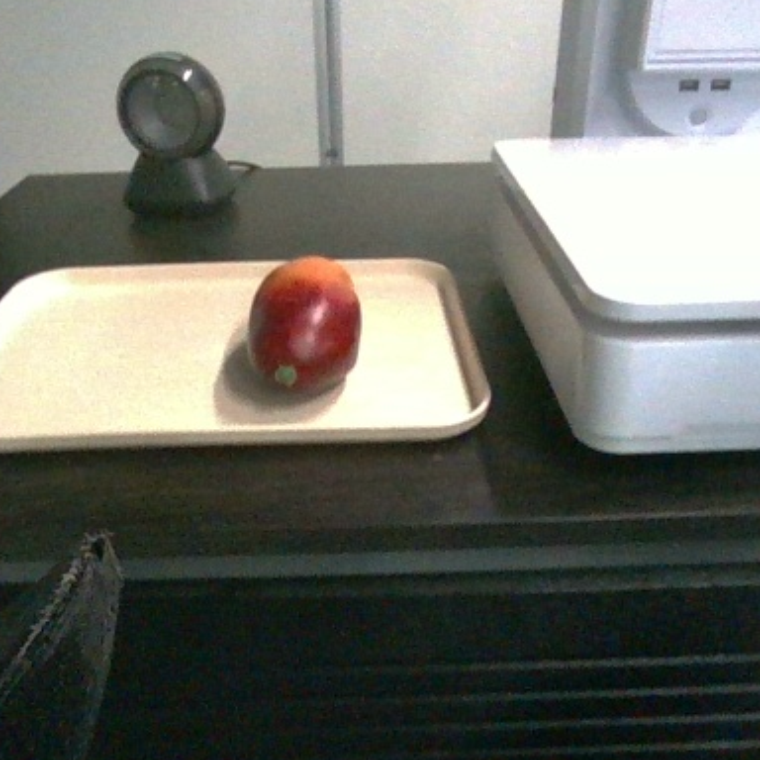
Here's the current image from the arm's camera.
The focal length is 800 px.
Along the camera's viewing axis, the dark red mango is 408 mm out.
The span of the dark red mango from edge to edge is 60 mm.
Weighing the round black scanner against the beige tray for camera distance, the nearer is the beige tray.
